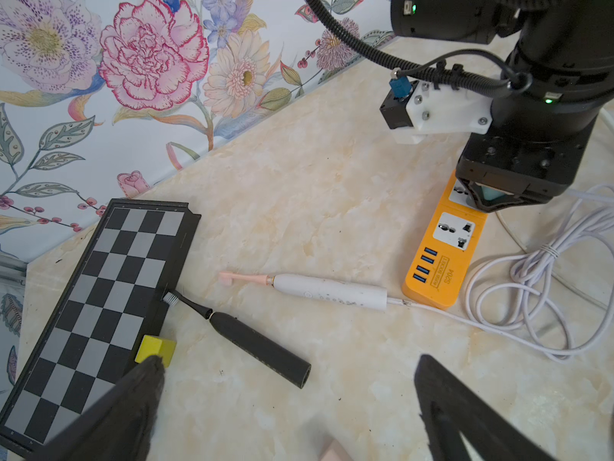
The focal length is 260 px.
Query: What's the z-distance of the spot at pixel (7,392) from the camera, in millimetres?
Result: 388 millimetres
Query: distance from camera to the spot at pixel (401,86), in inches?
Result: 8.6 inches
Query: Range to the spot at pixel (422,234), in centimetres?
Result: 32.9 centimetres
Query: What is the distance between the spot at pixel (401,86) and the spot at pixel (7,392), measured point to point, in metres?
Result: 0.684 metres
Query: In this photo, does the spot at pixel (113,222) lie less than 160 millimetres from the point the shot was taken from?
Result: No
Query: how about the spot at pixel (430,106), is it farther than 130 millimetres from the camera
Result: Yes
